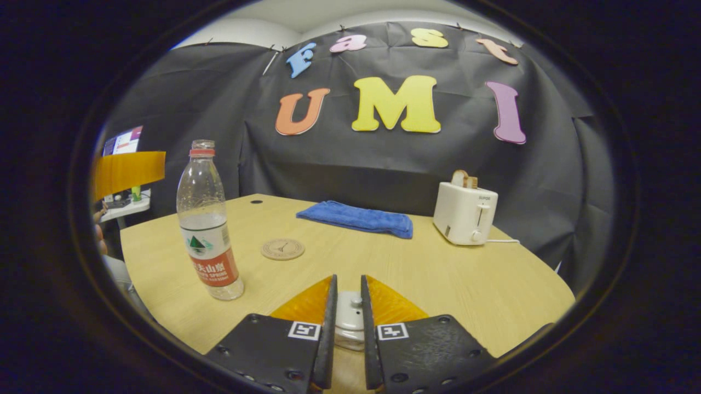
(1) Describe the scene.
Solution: A gripper reaches over a light wooden table holding a plastic bottle, a round coaster, a blue cloth and a white toaster with bread in it. Behind the table hangs a dark curtain decorated with colorful letters that read "Fast UMI".
(2) How much more remote from the camera is the blue cloth @ (356, 218) than the round coaster @ (282, 249)? Tell me briefly.
Solution: by 7.9 inches
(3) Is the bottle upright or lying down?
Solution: The bottle is standing upright.
(4) I'd like the distance from the camera to the bottle @ (208, 230). Tell me briefly.
Solution: 5.4 inches.
(5) So how far is the table @ (465, 284) from the bottle @ (208, 230)? Tell me briefly.
Solution: It comes to 14.9 inches.
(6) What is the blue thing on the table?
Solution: A blue cloth or towel
(7) Camera-to-spot at pixel (494, 158) range? Tell me briefly.
Solution: It's 17.5 inches away.
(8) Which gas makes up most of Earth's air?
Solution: Nitrogen
